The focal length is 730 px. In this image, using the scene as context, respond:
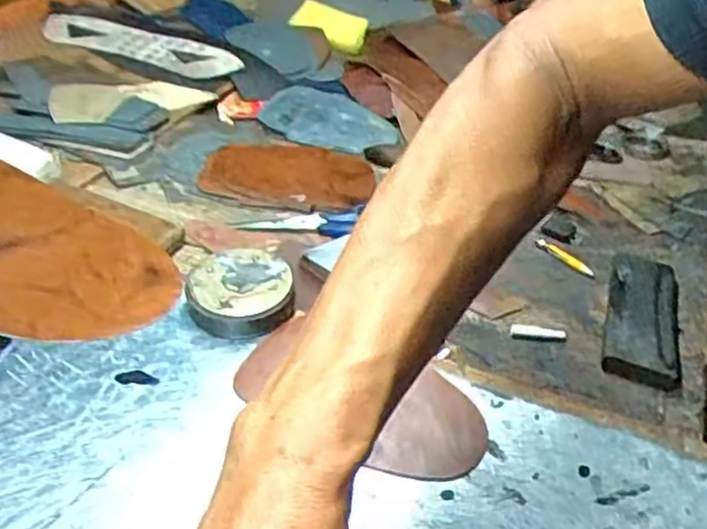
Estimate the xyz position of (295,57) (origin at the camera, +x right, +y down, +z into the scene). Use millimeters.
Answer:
(-77, -276, 969)

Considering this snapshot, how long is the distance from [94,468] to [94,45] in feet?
2.133

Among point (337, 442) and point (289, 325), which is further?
point (289, 325)

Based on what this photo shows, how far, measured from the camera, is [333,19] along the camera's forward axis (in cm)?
102.0

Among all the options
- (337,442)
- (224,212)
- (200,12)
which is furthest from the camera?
(200,12)

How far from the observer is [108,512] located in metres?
0.402

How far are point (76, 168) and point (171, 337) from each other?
0.284m

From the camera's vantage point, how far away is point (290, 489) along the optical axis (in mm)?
271

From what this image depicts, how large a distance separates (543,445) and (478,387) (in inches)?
2.23

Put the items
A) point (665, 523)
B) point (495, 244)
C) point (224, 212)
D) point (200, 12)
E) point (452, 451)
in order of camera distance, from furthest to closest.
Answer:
point (200, 12), point (224, 212), point (452, 451), point (665, 523), point (495, 244)

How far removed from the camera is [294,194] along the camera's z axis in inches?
27.29

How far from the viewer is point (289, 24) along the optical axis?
102.5 cm

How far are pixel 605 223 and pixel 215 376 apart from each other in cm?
42.9

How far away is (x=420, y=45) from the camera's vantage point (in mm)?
955

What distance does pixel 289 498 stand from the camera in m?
0.269

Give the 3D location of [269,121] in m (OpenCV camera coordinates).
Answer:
(-0.099, -0.168, 0.854)

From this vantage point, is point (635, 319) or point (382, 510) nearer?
point (382, 510)

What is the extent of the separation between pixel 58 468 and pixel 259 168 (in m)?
0.378

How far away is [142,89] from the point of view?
0.843m

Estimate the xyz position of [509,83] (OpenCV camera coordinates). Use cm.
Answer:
(6.9, -8.0, 32.2)

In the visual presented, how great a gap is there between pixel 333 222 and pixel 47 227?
9.45 inches

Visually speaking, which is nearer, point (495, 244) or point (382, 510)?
point (495, 244)

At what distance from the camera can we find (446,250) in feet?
1.009
